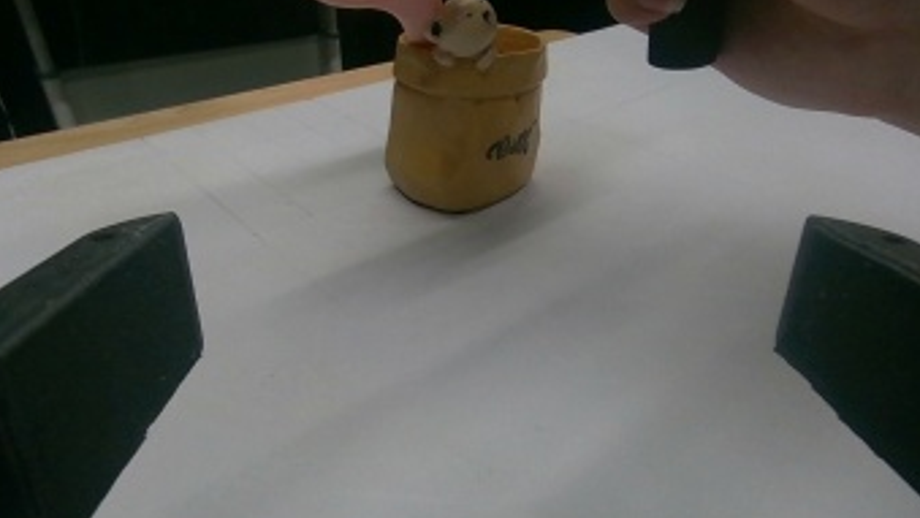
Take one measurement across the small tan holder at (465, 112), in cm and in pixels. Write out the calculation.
Actual size: about 7.2 cm
Edges: (457, 211), (469, 62)
Size in the image = sqrt((469 - 457)^2 + (211 - 62)^2) = 149 px
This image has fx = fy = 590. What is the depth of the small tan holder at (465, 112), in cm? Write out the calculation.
Depth = focal length * actual size / size in the image = 590 * 7.2 / 149 = 28.5 cm
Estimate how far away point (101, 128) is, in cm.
42.8
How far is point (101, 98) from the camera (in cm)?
150.5
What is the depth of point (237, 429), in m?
0.185
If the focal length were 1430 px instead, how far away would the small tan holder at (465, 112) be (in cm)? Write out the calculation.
Depth = focal length * actual size / size in the image = 1430 * 7.2 / 149 = 69.1 cm
